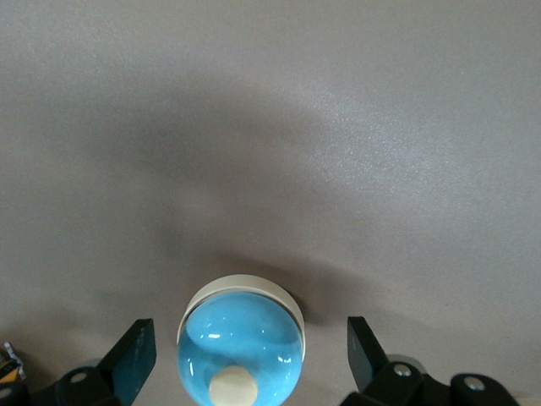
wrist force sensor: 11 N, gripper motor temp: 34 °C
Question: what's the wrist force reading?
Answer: The wrist force sensor reads 11 N.

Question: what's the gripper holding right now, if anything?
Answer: Nothing, it's open.

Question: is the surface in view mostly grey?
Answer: Yes, mostly grey.

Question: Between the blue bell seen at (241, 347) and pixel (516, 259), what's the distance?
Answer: 0.137 metres

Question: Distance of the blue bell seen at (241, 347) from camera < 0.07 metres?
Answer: no

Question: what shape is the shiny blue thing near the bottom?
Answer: Round.

